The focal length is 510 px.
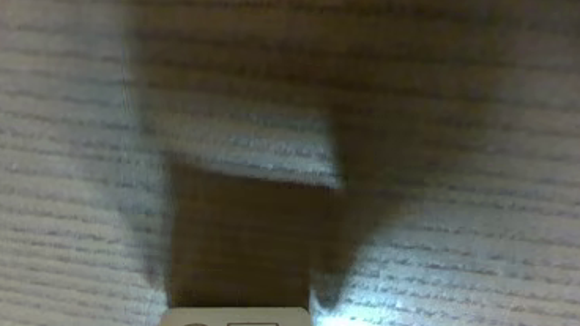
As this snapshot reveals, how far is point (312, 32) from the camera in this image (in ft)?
0.266

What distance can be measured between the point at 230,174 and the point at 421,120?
0.109ft

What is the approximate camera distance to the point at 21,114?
0.087 meters

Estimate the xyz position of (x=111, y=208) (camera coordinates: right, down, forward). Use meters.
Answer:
(-0.034, 0.009, 0.095)

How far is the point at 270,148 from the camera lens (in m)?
0.089

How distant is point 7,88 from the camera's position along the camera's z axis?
8.5cm

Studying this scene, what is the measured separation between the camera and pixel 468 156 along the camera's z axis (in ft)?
0.292

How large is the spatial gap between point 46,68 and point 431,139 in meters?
0.066

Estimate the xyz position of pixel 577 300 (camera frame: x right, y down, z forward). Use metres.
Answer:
(0.053, 0.026, 0.100)

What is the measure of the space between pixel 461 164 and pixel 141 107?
0.055 meters

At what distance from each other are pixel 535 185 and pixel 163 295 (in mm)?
72

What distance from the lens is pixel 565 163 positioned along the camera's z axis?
0.292ft

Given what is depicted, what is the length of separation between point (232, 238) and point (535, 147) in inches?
2.11

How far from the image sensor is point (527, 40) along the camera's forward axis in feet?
0.266

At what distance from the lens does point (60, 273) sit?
0.102m

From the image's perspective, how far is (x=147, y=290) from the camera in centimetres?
10.3

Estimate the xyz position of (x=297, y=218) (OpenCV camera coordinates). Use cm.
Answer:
(0.1, 1.0, 9.5)
